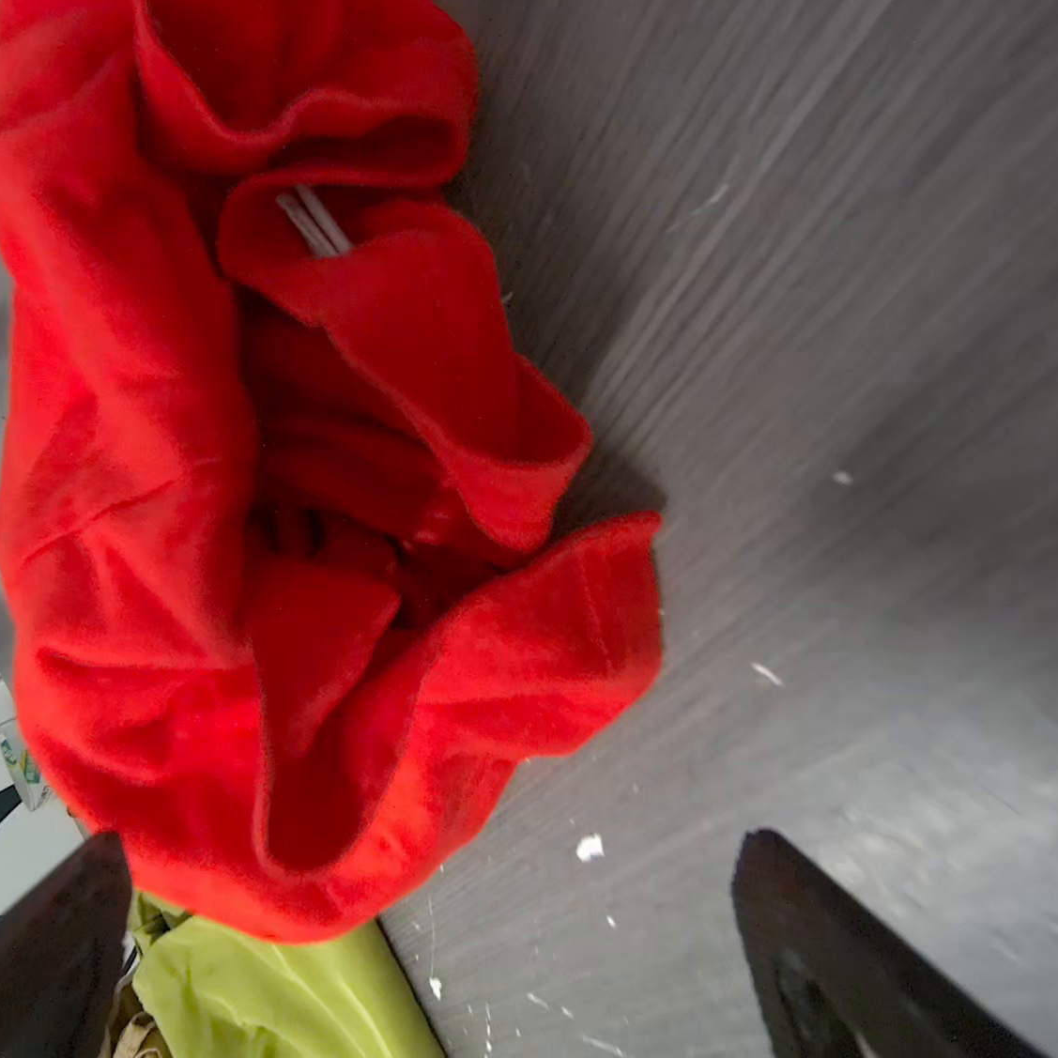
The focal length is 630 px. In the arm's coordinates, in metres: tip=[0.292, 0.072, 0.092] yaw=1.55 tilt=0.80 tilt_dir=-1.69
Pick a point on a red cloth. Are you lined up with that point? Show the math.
Red cloth: pixel (202, 477)
Going straight down, the gripper lands at: (658, 649)
Error right in the picture ≈ -0.062 m
Error up in the picture ≈ 0.041 m
Picture right, in the arm's axes = (cos(yaw), sin(yaw)) = (cos(1.55), sin(1.55)) = (0.021, 1.000)
Picture up, in the arm's axes = (-sin(yaw), cos(yaw)) = (-1.000, 0.021)
Move = error right · picture right + error up · picture up = -0.062 · (0.021, 1.000) + 0.041 · (-1.000, 0.021) = (-0.042, -0.061) m
New position = tip + move = (0.292, 0.072) + (-0.042, -0.061) = (0.250, 0.011) m
Distance to move = √((-0.042)² + (-0.061)²) = 0.074 m
Lined up (within 0.02 m)? 0.074 ≥ 0.02, so no
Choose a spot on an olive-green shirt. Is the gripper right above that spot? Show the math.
Olive-green shirt: pixel (260, 995)
Going straight down, the gripper lands at: (658, 649)
Error right in the picture ≈ -0.159 m
Error up in the picture ≈ -0.257 m
Picture right, in the arm's axes = (cos(yaw), sin(yaw)) = (cos(1.55), sin(1.55)) = (0.021, 1.000)
Picture up, in the arm's axes = (-sin(yaw), cos(yaw)) = (-1.000, 0.021)
Move = error right · picture right + error up · picture up = -0.159 · (0.021, 1.000) + (-0.257) · (-1.000, 0.021) = (0.254, -0.164) m
New position = tip + move = (0.292, 0.072) + (0.254, -0.164) = (0.546, -0.092) m
Distance to move = √(0.254² + (-0.164)²) = 0.302 m
Lined up (within 0.02 m)? 0.302 ≥ 0.02, so no
